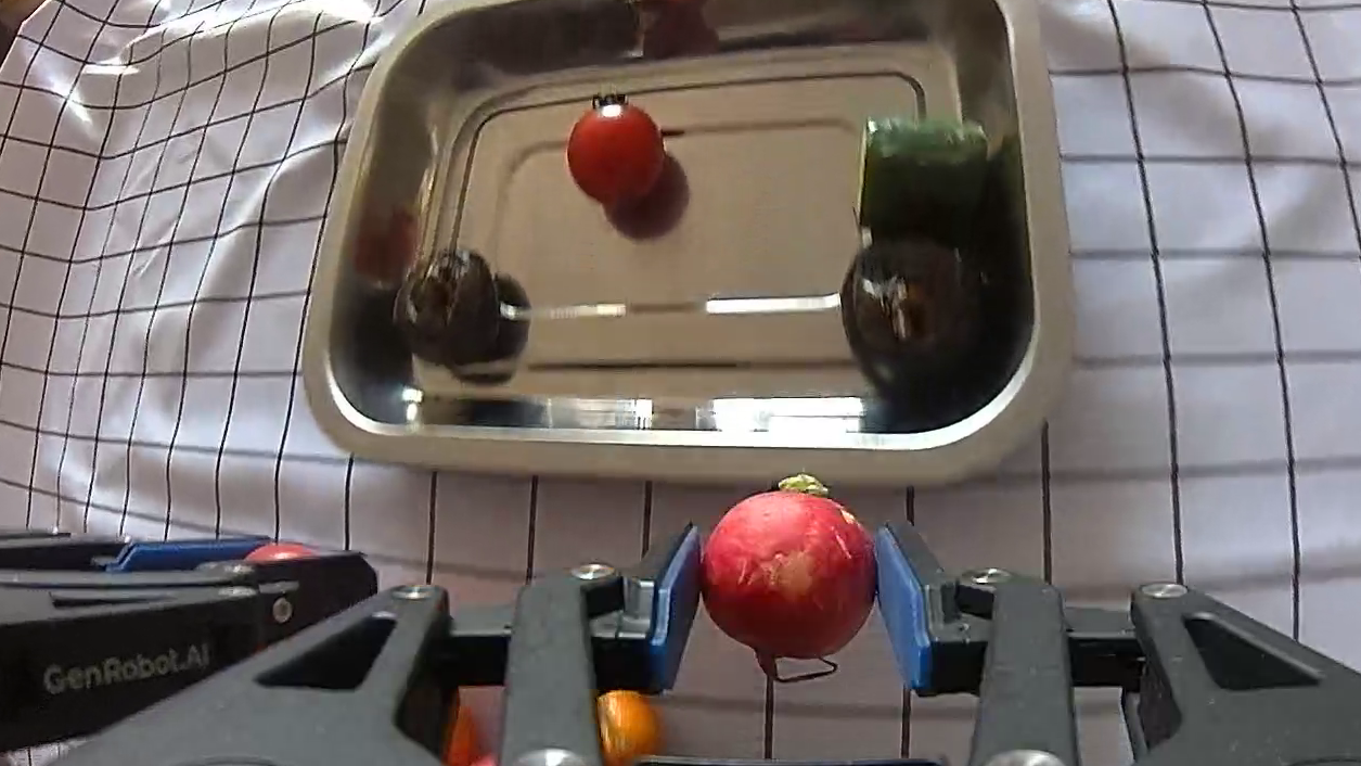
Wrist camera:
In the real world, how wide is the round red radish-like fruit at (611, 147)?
Approximately 3.5 centimeters
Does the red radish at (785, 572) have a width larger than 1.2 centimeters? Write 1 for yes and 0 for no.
1
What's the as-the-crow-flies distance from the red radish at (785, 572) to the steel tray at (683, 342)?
Approximately 15.0 centimeters
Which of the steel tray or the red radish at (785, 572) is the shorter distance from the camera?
The red radish
